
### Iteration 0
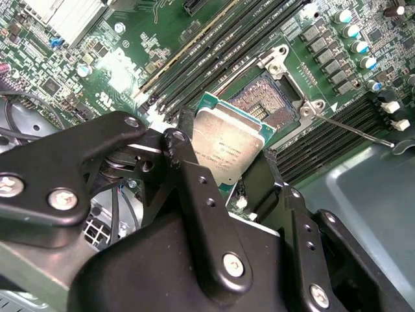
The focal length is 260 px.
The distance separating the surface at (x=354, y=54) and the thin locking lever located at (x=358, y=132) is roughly 6.8 centimetres.

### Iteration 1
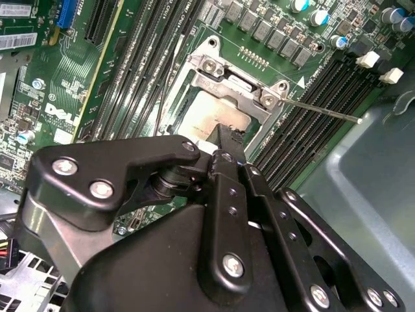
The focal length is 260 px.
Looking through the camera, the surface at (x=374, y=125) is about 18.0 centimetres away.
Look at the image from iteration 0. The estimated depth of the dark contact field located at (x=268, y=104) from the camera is 21.3 centimetres.
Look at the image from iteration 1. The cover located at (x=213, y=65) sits 16.5 centimetres from the camera.

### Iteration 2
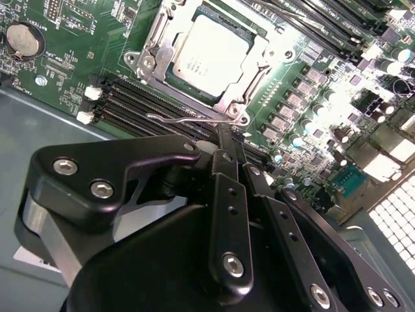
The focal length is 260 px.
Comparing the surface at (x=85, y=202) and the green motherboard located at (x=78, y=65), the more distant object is the green motherboard located at (x=78, y=65).
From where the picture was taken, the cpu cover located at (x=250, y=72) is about 17.7 centimetres away.
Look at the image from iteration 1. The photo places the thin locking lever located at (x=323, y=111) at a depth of 13.1 centimetres.
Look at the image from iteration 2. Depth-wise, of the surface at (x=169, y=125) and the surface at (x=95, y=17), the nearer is the surface at (x=95, y=17).
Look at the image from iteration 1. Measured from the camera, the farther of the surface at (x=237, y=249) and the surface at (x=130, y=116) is the surface at (x=130, y=116).
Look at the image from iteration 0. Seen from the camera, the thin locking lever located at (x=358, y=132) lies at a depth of 22.4 centimetres.
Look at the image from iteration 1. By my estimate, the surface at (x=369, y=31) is 16.0 centimetres from the camera.
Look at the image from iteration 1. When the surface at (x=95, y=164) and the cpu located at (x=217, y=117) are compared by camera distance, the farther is the cpu located at (x=217, y=117).
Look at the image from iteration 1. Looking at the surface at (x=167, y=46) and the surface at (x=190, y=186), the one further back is the surface at (x=167, y=46).
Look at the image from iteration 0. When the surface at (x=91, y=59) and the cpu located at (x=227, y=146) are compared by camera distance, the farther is the surface at (x=91, y=59).
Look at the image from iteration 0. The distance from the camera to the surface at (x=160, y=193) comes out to 10.4 centimetres.
